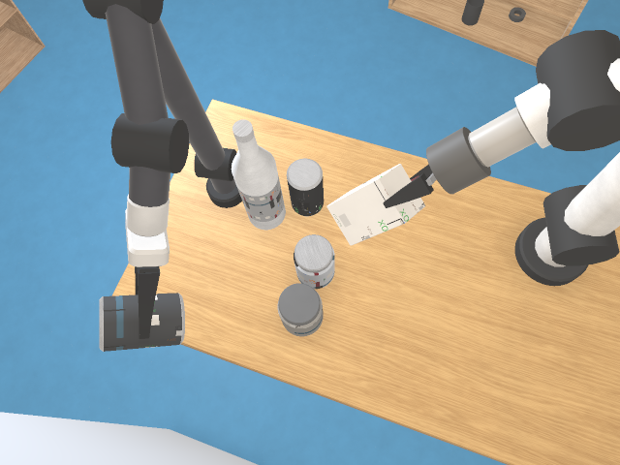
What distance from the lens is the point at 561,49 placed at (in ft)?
2.01

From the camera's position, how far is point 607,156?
1.90 metres

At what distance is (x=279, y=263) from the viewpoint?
100.2 centimetres

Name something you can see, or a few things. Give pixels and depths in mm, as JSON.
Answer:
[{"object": "can", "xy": [305, 186], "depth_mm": 926}, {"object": "bottle", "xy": [257, 179], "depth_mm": 849}, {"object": "box", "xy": [369, 208], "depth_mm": 759}, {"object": "jar", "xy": [300, 309], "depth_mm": 866}]

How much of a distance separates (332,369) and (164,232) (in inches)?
17.18

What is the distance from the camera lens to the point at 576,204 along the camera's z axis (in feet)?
2.60

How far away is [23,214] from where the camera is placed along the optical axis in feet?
6.28

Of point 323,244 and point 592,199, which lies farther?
point 323,244

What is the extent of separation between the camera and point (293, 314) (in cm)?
86.4

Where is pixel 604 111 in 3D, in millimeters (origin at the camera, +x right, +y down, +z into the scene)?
(327, -134, 574)

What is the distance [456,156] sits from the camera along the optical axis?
26.74 inches

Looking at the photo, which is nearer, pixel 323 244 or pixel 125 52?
pixel 125 52

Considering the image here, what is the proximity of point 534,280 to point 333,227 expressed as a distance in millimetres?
390

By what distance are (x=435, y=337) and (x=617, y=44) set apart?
1.783ft

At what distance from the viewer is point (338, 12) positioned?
7.288ft

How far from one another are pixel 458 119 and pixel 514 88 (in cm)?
27.1

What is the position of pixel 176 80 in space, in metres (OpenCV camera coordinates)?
(-0.175, -0.199, 0.679)

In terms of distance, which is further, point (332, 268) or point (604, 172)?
point (332, 268)
